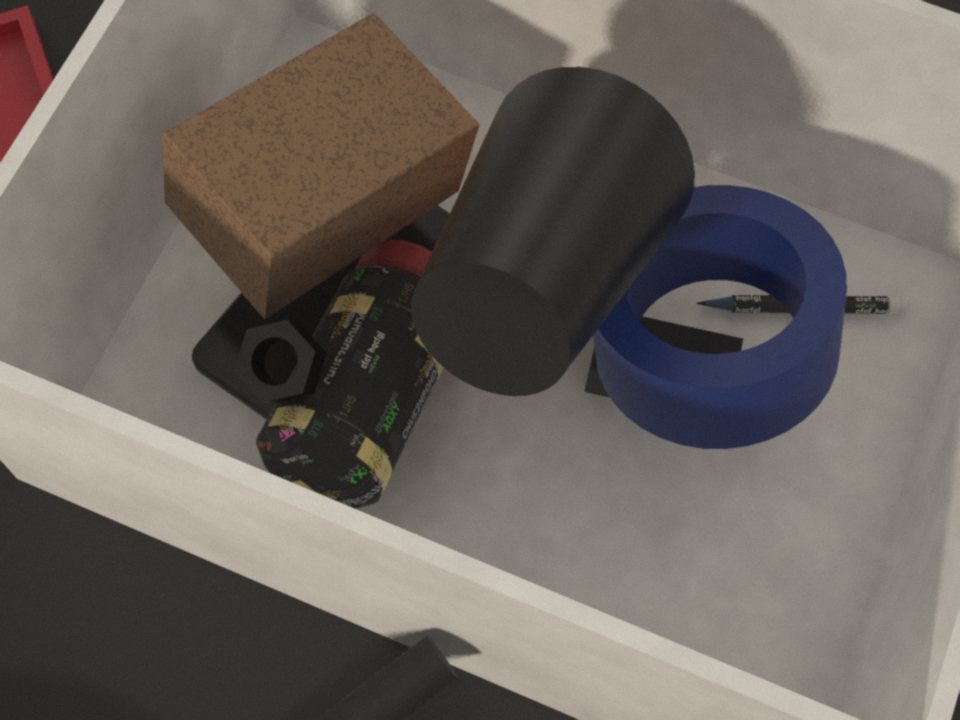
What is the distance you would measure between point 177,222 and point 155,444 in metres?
0.246

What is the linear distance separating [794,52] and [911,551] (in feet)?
0.746

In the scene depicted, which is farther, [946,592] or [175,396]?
[175,396]

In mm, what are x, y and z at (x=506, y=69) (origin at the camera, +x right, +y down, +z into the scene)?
(14, -152, 747)

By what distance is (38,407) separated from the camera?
529 mm

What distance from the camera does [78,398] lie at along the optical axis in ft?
1.695

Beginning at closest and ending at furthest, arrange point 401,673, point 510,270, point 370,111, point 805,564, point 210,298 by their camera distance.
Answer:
point 510,270, point 401,673, point 370,111, point 805,564, point 210,298

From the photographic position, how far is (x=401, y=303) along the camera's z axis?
643mm

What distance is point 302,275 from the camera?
631 mm

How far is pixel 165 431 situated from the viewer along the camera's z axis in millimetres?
513

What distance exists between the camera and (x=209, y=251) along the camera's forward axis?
0.646 metres

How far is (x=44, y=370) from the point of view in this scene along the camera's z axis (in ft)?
2.119

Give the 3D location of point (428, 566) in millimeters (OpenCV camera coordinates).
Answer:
(-18, 73, 502)

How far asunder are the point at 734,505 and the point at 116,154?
0.329 m

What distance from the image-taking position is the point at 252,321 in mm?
704

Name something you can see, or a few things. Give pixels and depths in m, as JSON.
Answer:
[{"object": "jar", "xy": [358, 385], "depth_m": 0.621}]

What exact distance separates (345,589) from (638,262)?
0.184m
